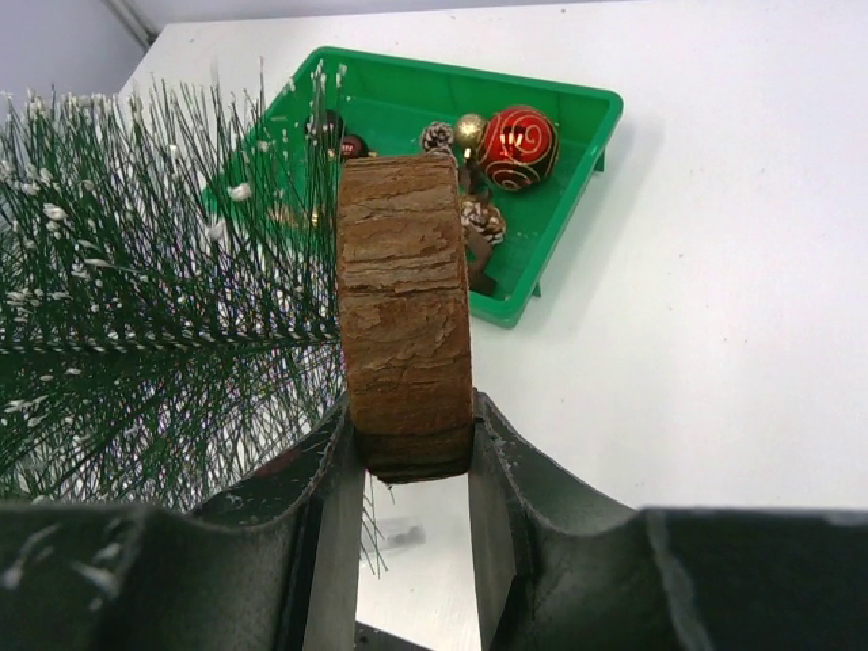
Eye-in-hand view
- the small dark red bauble @ (520, 148) span across: 7.1 centimeters
